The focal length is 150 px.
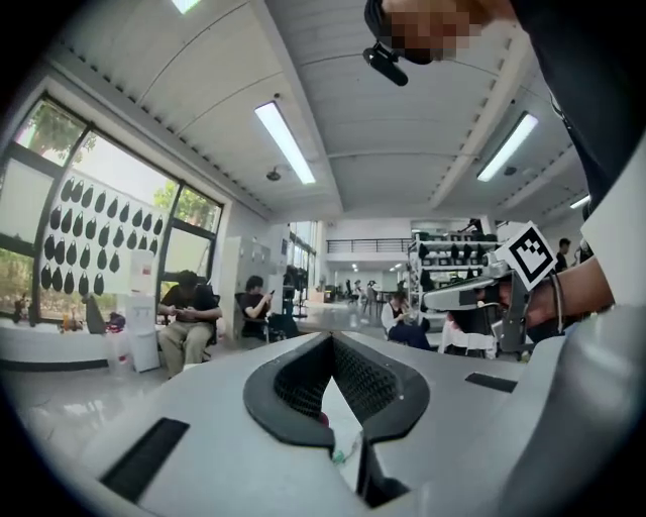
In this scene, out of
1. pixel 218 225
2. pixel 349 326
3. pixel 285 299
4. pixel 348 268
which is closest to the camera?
pixel 218 225

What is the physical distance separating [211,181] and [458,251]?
438.6 cm

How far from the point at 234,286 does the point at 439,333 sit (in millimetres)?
3842

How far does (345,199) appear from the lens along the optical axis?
122.77 inches

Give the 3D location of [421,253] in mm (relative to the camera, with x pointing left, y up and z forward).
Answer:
(-1558, 61, 2333)

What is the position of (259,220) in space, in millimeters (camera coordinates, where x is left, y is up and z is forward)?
(1664, 898, 3460)

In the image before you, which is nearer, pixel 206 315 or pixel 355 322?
pixel 206 315

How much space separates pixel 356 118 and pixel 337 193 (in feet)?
4.35

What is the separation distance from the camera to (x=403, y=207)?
3.08m

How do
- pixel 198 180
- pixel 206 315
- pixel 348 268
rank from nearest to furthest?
pixel 206 315, pixel 198 180, pixel 348 268

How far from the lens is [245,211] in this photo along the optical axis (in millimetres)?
2998

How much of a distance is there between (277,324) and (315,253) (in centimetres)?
347.3

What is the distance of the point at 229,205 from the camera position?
2.61m

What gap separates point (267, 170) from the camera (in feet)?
7.22

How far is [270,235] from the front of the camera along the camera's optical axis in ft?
12.70

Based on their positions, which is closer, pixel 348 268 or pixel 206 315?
pixel 206 315

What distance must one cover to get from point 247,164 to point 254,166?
0.386 feet

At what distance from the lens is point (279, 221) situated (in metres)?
3.67

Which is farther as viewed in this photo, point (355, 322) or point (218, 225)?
point (355, 322)

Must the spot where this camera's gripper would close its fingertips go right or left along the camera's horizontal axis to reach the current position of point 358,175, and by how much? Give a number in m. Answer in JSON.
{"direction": "right", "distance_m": 0.497}

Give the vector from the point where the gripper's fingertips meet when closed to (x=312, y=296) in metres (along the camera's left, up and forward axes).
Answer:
(0.577, -1.318, 5.151)

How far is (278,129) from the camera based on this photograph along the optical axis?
119.0 cm

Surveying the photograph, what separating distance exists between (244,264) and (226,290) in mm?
539

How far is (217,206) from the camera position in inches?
101.72

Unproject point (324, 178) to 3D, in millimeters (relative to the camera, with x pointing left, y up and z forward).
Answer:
(69, 1361, 2435)

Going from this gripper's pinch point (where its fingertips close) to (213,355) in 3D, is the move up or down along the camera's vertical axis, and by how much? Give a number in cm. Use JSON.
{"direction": "down", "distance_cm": 127.3}

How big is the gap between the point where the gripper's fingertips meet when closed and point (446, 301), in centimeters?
17.5
